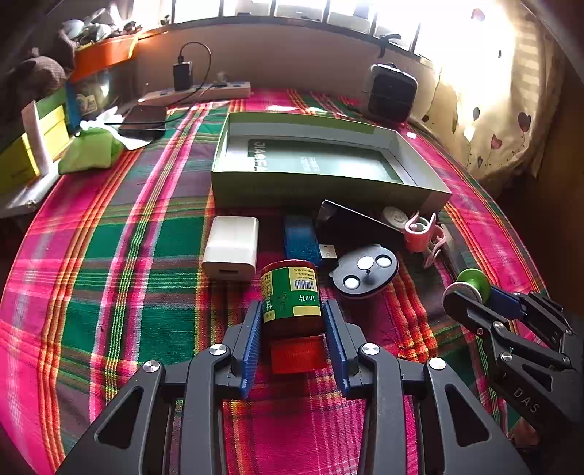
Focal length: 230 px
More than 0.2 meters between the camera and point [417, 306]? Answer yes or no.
No
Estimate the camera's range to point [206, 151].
That's 0.234 meters.
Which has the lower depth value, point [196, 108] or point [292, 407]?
Should be point [292, 407].
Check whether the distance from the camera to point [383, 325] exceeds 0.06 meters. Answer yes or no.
Yes
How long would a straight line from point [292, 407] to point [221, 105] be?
Around 0.454 meters, point to point.
